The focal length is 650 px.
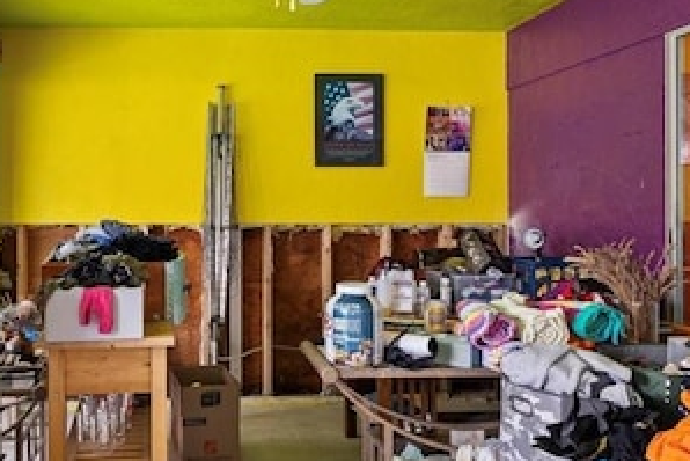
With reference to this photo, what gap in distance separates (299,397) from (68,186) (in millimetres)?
2311

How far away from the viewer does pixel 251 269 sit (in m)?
4.84

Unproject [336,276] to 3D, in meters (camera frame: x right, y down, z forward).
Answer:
(-0.10, 0.35, 5.00)

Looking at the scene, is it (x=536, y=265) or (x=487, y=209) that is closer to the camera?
(x=536, y=265)

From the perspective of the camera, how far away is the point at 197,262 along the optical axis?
4.70 metres

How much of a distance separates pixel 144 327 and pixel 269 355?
8.85 ft

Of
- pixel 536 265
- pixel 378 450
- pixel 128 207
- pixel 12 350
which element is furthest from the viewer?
pixel 128 207

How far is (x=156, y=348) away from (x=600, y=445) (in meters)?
1.30

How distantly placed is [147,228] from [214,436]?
5.84 ft

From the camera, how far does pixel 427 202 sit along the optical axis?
17.0ft

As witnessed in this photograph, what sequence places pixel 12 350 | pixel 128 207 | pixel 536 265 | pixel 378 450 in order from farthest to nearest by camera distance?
1. pixel 128 207
2. pixel 536 265
3. pixel 378 450
4. pixel 12 350

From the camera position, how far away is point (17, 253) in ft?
14.3

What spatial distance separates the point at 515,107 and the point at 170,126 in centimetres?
255

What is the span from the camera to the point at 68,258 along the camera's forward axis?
2236mm

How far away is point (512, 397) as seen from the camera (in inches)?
90.3

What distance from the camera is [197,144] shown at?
15.2 feet

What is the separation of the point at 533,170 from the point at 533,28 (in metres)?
0.98

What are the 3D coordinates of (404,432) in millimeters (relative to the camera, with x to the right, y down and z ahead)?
(197, 770, 2619)

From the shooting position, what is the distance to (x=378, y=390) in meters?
3.41

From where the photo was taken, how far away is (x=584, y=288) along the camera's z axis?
3388 millimetres

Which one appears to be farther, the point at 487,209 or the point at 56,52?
the point at 487,209

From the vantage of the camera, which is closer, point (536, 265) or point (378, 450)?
point (378, 450)

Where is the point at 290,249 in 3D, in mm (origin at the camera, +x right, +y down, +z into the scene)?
(-440, 139, 4911)
